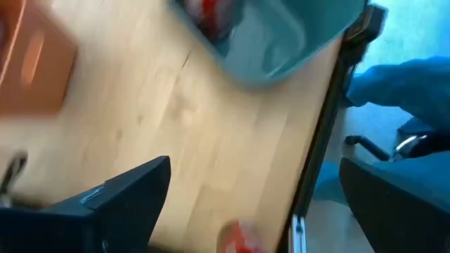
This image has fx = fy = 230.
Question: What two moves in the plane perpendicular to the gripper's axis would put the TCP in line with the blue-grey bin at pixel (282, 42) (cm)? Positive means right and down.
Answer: 8.0, -6.1

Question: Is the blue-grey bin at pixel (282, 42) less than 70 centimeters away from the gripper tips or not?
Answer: yes

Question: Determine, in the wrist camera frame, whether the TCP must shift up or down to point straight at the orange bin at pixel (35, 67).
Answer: up

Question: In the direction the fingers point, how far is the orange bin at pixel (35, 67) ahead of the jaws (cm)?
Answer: 19.1

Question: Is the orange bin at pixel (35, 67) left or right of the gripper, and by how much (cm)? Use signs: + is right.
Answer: -24.9

